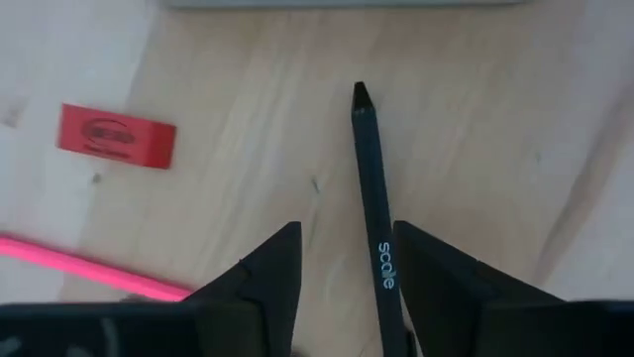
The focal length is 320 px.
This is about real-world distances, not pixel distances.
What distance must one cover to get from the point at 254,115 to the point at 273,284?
0.09 meters

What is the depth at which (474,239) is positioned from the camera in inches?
5.12

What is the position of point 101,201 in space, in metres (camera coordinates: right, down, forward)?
(-0.100, 0.009, 0.146)

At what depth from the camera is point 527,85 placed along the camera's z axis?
0.12 metres

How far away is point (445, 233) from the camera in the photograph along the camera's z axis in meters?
0.13

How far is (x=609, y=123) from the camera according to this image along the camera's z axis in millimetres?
123

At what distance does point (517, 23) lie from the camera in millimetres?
125

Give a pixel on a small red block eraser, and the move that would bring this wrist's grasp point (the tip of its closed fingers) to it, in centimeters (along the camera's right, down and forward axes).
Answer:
(117, 136), offset (-9.8, -3.9, 2.9)

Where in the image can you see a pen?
[375,212]

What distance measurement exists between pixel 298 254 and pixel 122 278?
0.333ft

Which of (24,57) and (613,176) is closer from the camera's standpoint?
(613,176)

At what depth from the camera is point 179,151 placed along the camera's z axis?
0.14 m

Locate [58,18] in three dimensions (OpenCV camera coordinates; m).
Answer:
(-0.118, -0.074, 0.144)

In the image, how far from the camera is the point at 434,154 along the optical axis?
0.427 feet

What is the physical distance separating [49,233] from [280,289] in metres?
0.14

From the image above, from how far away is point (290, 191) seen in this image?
0.14m

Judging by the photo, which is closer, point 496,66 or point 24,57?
point 496,66

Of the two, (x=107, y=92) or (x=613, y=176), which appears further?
(x=107, y=92)

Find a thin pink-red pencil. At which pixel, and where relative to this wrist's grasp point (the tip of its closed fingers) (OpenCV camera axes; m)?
(90, 267), offset (-0.115, 0.020, 0.036)

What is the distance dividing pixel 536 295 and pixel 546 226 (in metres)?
0.08

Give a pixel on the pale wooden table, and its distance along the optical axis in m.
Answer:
(475, 130), 0.128 m
